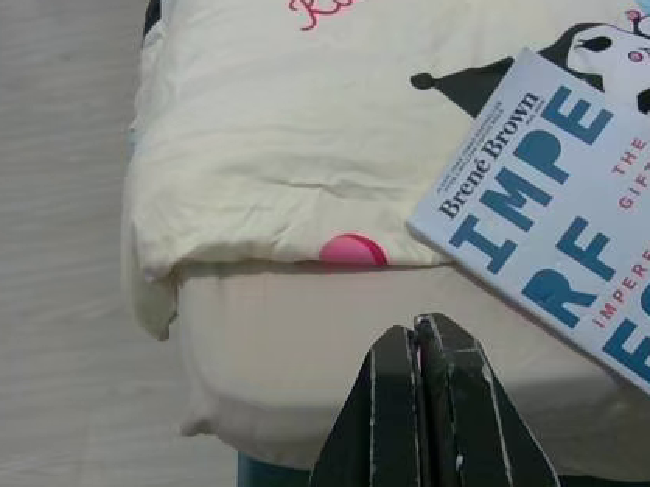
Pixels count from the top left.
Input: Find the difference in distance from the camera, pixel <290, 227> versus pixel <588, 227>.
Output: The range offset of pixel <290, 227> beyond pixel <588, 227> is 0.064 m.
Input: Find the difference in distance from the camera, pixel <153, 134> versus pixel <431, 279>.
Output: The range offset of pixel <153, 134> beyond pixel <431, 279> is 0.103 m.
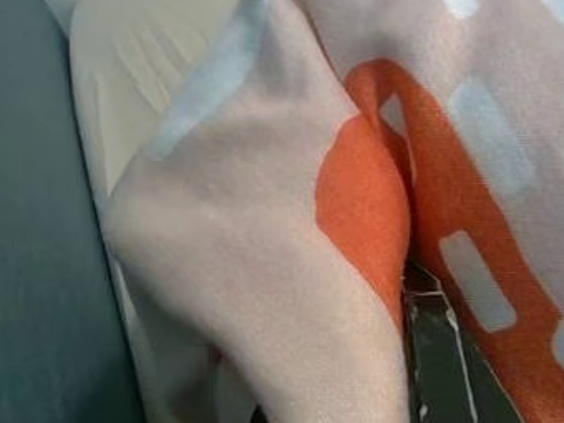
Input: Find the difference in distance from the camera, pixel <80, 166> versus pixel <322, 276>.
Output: The range offset of pixel <80, 166> beyond pixel <322, 276> is 0.445 m.
